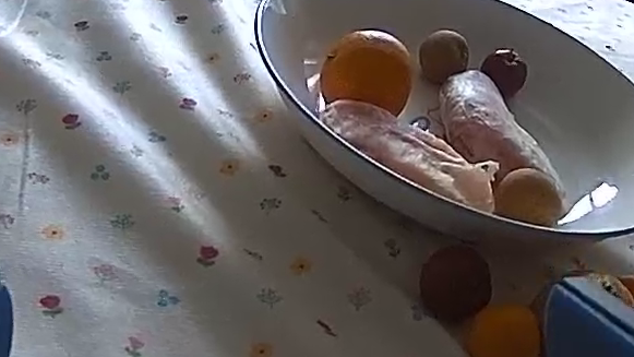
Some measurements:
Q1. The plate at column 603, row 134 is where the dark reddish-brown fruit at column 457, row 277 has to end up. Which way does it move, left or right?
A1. right

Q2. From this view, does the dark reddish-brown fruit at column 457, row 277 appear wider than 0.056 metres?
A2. no

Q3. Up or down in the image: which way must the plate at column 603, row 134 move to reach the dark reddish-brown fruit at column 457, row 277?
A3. down

